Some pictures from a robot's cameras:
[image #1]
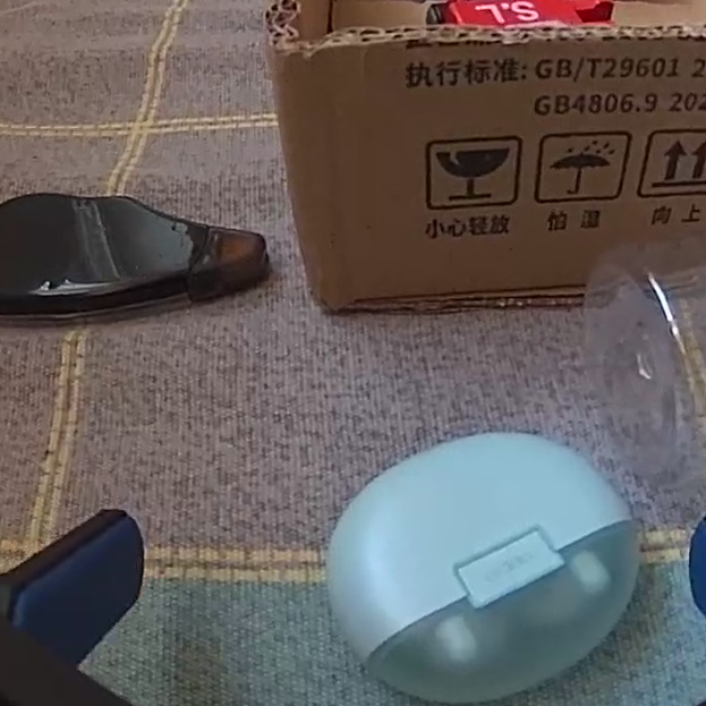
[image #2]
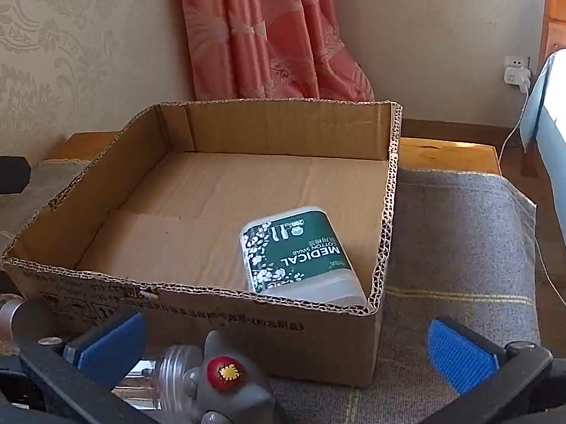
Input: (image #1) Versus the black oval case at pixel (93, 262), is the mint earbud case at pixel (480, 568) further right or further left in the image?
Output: Right
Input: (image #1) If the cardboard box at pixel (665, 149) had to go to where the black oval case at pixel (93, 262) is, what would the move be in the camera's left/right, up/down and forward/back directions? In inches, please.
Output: Left: 5.5 inches, down: 0.9 inches and forward: 1.2 inches
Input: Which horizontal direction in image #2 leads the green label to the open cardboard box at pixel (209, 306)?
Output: Left
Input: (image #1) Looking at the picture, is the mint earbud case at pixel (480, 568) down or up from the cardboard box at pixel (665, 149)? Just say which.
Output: Down
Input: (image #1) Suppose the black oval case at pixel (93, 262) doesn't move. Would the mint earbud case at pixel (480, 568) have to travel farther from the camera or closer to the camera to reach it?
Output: Farther
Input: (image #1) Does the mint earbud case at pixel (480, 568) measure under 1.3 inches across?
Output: Nope
